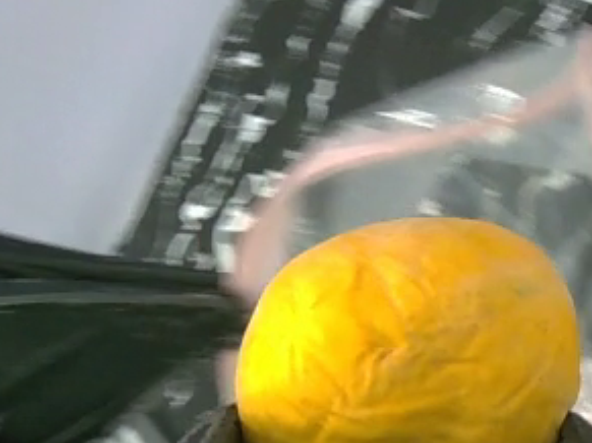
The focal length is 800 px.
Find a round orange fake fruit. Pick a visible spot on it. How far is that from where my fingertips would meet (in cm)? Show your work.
Where the fingertips would meet: pixel (403, 427), depth ≈ 14.9 cm
Round orange fake fruit: pixel (409, 376), depth ≈ 12.6 cm
Forward = object depth - fingertip depth = 12.6 - 14.9 = -2.3 cm
Right of the fingertips ≈ 0.1 cm
Down from the fingertips ≈ -1.1 cm
Distance = √(forward² + right² + down²) = √((-2.3)² + 0.1² + (-1.1)²) = 2.6 cm
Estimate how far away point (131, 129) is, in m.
0.622
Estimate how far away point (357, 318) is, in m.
0.128
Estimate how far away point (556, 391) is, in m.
0.134
